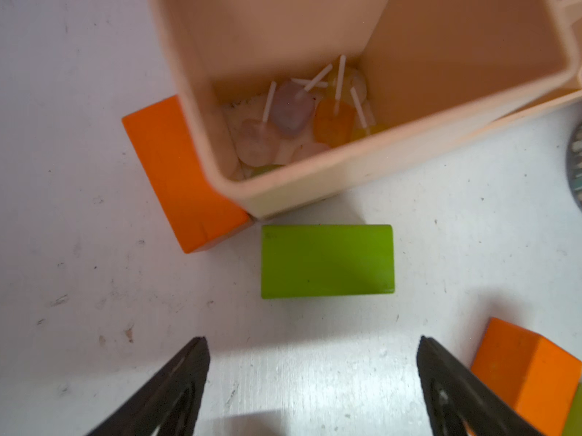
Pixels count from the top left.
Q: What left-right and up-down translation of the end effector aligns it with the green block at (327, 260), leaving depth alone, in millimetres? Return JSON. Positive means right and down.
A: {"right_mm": 8, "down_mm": -22}
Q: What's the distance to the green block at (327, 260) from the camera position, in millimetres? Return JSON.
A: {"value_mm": 108}
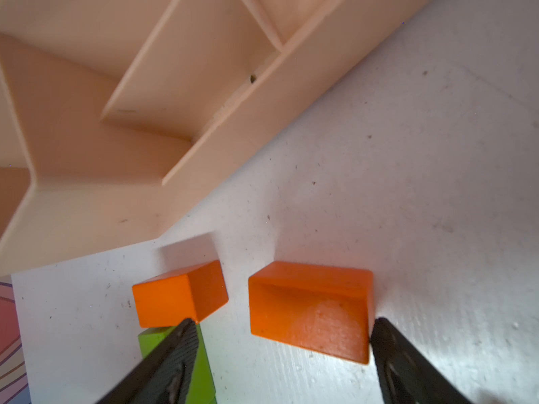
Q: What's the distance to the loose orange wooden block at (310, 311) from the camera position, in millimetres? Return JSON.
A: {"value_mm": 106}
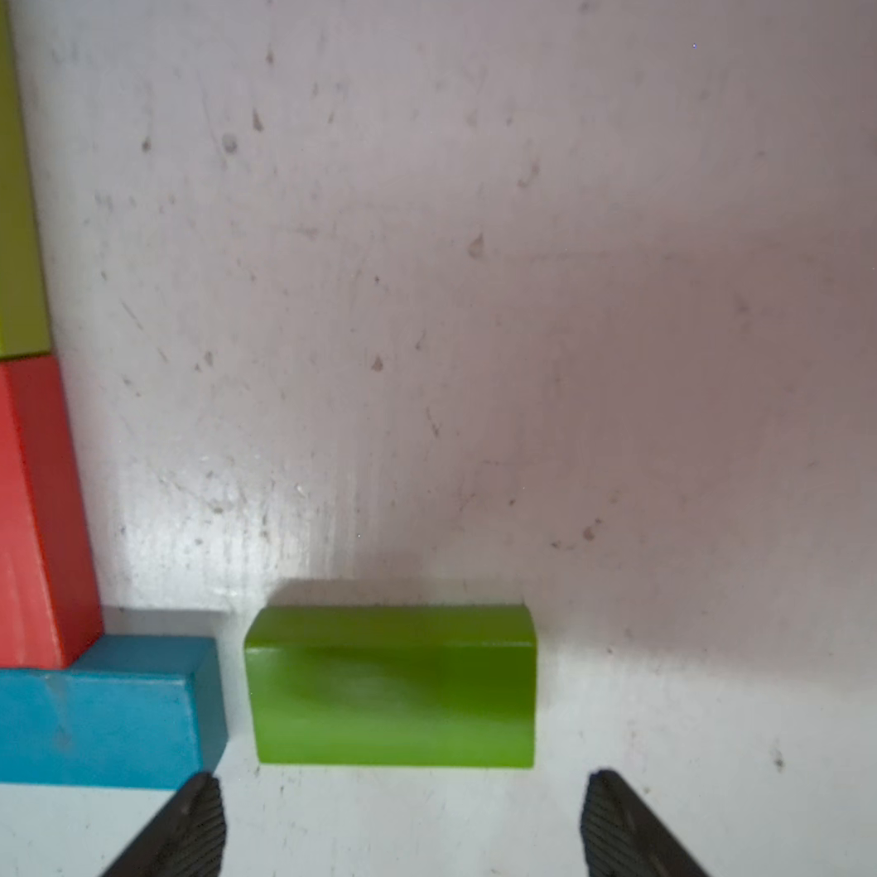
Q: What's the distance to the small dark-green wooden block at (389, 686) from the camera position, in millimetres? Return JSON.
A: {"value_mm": 114}
